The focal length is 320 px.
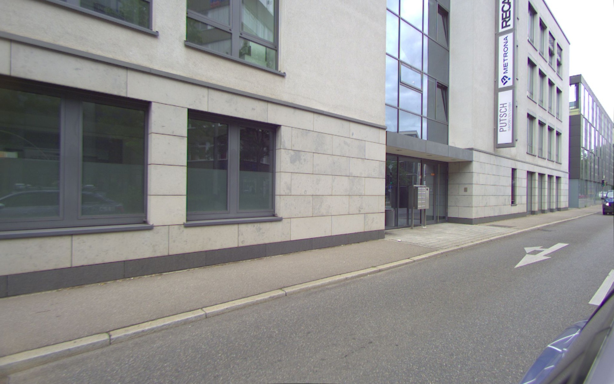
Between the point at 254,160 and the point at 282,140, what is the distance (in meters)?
0.76

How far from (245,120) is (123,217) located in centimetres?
287

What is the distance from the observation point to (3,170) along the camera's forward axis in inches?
168

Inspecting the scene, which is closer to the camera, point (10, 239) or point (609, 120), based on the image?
point (10, 239)

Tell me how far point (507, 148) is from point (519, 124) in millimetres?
2691

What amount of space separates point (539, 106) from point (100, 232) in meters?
25.7

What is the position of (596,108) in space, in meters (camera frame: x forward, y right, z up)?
(37.98, 35.08, 9.12)

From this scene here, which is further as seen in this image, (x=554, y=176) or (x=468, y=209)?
(x=554, y=176)

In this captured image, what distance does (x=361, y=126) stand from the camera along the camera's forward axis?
29.0 feet

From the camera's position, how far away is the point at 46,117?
70.5 feet

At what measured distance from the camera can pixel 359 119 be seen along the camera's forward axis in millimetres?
8773

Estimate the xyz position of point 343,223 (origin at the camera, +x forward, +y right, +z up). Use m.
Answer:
(8.38, 1.07, -0.90)

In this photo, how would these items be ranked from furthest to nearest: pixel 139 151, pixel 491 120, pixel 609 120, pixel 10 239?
pixel 609 120
pixel 491 120
pixel 139 151
pixel 10 239

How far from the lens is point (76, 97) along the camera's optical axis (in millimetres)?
4738

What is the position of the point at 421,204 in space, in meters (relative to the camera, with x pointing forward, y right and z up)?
(12.05, 4.49, -0.60)

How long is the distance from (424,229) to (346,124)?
5.38 m

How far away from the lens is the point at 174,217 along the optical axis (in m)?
5.52

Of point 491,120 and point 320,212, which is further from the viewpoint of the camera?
point 491,120

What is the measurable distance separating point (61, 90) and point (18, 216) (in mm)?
1804

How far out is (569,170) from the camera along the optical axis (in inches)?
1088

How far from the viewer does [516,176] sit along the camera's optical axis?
18.4 meters

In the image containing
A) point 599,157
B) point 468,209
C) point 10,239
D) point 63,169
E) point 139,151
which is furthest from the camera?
point 599,157

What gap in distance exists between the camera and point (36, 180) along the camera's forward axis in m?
4.48
